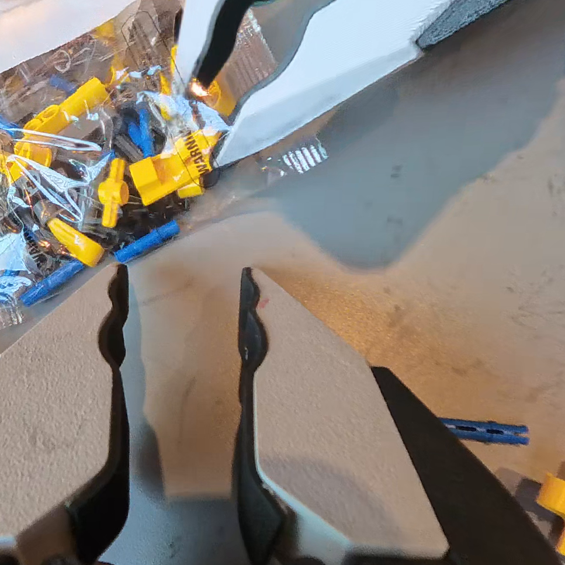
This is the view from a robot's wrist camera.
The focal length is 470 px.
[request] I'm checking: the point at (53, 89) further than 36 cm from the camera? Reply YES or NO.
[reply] NO
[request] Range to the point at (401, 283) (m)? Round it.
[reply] 0.16 m
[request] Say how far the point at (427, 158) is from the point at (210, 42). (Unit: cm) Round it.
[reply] 8 cm
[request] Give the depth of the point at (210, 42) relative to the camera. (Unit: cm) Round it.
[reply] 13 cm
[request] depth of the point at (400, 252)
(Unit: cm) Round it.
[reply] 16 cm
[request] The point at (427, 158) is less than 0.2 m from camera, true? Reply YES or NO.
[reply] YES
